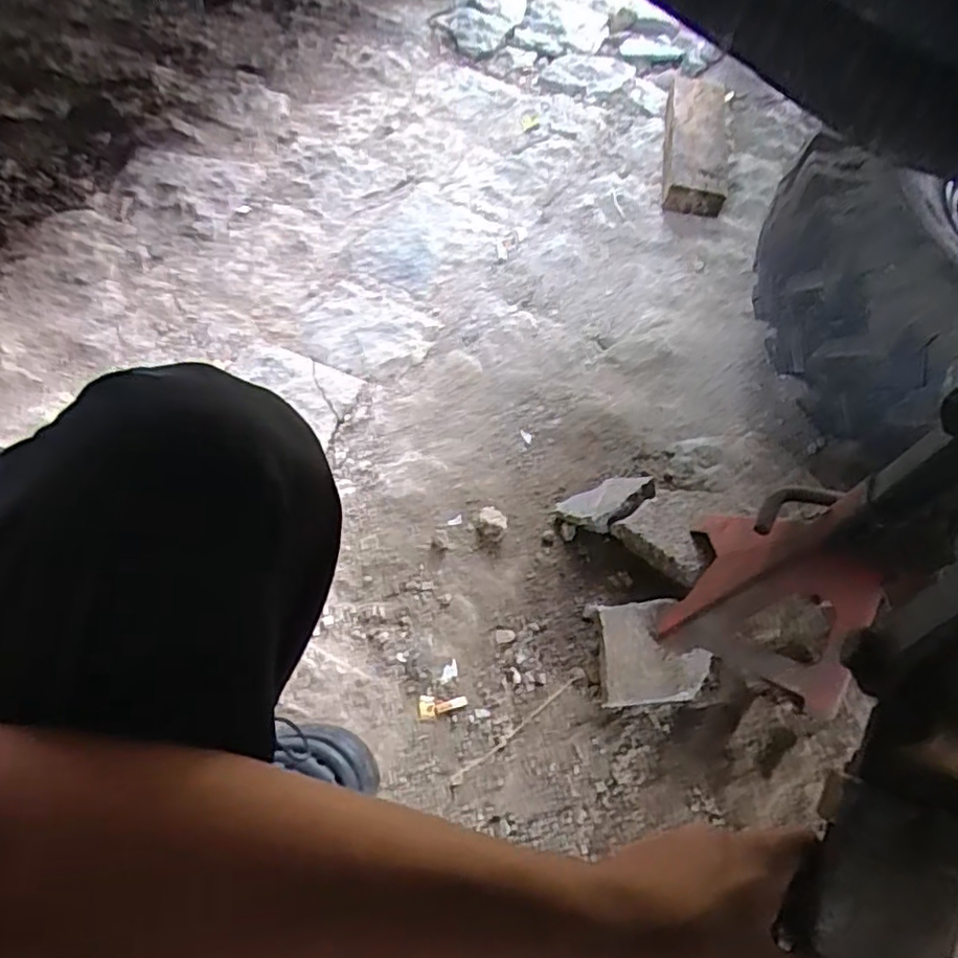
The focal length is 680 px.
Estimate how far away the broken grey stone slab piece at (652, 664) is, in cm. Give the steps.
Endpoints: (598, 655), (711, 655)
Real size ≈ 11.4 cm
Size in pixels = 711 - 598 = 113 px
Distance from the camera = focal length × real size / size in pixels = 680 × 11.4 / 113 = 68.6 cm
